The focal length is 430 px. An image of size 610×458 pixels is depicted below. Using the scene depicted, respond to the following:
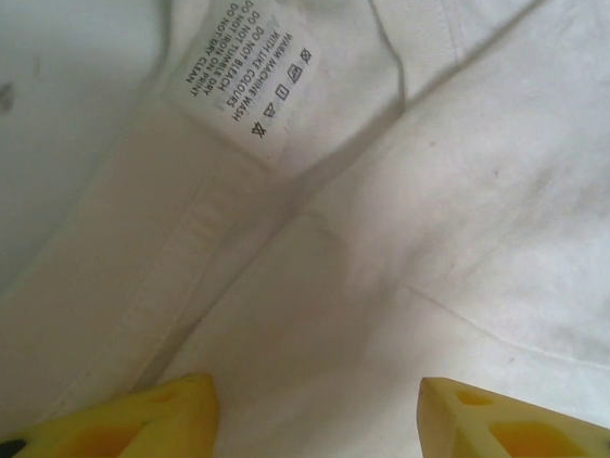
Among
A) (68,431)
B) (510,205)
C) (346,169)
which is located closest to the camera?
(68,431)

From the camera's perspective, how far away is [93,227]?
0.278 ft

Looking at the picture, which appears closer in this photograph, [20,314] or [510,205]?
[20,314]

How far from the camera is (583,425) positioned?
0.222 feet

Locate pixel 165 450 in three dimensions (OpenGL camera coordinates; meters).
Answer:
(-0.022, -0.034, -0.065)

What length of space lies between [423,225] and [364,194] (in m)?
0.020

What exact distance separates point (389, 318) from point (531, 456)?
47mm

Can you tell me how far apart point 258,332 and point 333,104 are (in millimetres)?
58

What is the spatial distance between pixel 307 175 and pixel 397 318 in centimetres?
4.5

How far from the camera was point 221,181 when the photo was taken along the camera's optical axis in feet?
0.308

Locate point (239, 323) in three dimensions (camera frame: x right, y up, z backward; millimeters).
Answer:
(-15, -21, -96)

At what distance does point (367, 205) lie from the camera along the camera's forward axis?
10.8cm

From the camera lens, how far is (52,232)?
81 mm

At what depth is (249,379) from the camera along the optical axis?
0.317 feet

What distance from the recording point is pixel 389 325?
0.113 metres

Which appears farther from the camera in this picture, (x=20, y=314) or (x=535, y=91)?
(x=535, y=91)

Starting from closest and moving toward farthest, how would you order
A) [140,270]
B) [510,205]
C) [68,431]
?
1. [68,431]
2. [140,270]
3. [510,205]

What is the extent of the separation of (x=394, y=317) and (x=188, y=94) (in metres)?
0.074

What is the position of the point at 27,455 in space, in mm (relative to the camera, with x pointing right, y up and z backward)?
(-40, -33, -60)

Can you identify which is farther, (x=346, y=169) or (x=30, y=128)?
(x=346, y=169)

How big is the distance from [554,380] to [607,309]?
0.032 metres

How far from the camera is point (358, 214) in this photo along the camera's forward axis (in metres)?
0.107

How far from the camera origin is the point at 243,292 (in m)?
0.096
